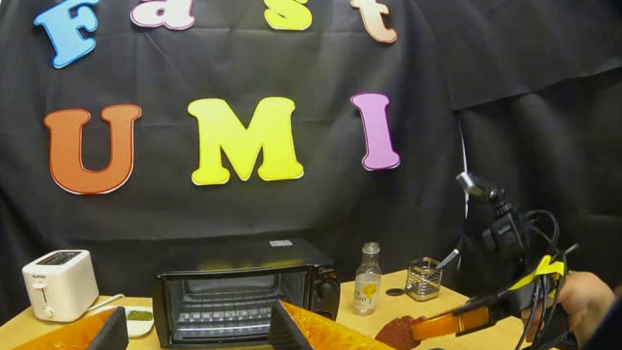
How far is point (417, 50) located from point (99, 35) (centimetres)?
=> Approximately 120.5 centimetres.
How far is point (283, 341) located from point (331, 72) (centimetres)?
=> Approximately 101.8 centimetres.
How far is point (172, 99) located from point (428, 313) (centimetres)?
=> Approximately 93.2 centimetres.
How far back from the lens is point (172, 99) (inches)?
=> It's roughly 31.4 inches from the lens.
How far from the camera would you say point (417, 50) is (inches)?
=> Maybe 46.1 inches.
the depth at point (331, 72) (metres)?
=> Close to 1.015 metres.
